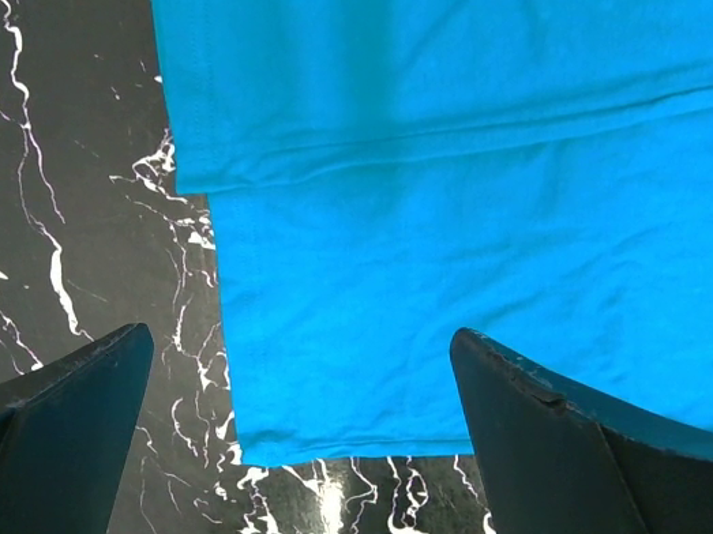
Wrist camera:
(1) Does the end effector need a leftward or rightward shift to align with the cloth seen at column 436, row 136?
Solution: I'm going with right.
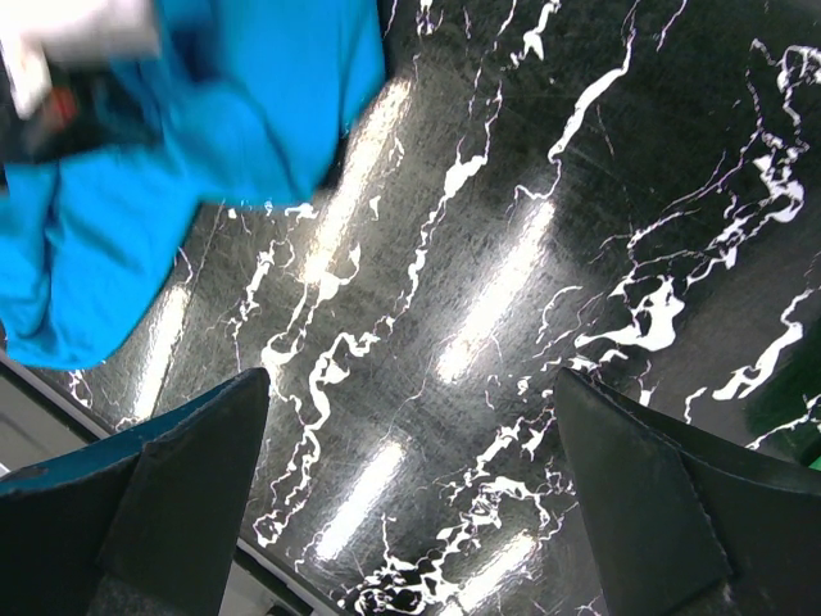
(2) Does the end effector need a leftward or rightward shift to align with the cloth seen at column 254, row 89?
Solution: I'm going with left.
